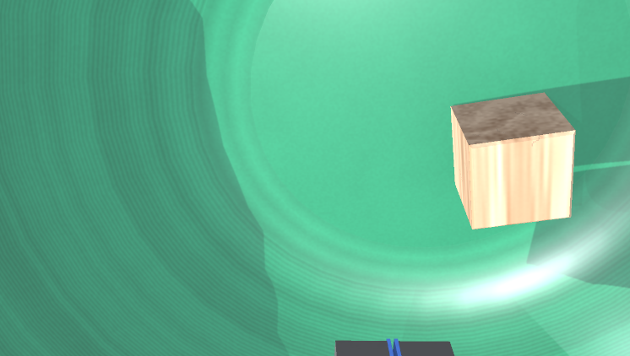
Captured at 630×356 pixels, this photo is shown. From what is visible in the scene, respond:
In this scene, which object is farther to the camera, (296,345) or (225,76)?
(296,345)

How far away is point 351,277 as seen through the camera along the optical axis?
15.9 cm

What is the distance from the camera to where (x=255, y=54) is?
0.131m

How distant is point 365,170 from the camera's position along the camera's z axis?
0.145 meters

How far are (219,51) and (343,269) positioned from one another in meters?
0.063

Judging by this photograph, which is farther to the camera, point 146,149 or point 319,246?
point 319,246

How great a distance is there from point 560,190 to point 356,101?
0.148 ft

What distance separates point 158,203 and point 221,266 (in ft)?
0.074

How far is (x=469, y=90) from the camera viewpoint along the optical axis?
135 millimetres

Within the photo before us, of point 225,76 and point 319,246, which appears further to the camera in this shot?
point 319,246

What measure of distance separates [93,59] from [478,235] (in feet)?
0.318

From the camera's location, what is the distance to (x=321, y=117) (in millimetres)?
138

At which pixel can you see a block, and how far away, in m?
[513,160], 0.121 m

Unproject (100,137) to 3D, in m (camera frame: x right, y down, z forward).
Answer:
(-0.044, -0.008, 0.126)

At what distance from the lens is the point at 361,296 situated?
15.9 centimetres

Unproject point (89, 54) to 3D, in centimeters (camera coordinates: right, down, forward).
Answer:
(-4.2, -2.3, 11.7)

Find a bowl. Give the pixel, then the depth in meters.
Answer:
[289,178], 0.146 meters

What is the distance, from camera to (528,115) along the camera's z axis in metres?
0.127

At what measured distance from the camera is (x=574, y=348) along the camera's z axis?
15.3 cm
